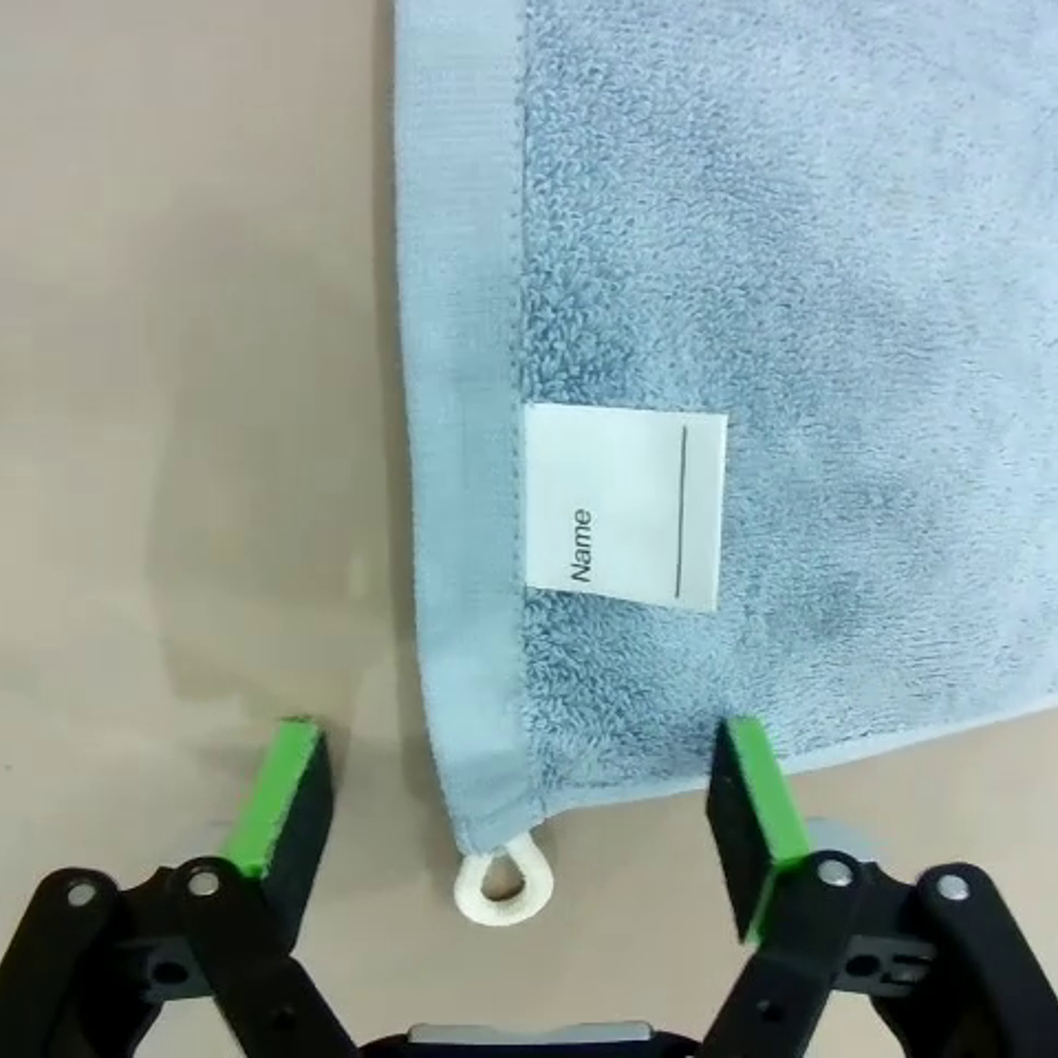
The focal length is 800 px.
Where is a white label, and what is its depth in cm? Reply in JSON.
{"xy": [620, 479], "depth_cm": 12.3}
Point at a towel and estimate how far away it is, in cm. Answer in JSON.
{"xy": [884, 232], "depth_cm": 12.1}
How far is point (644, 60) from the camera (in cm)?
10.5
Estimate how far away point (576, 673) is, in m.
0.144
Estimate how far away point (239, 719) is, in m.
0.139
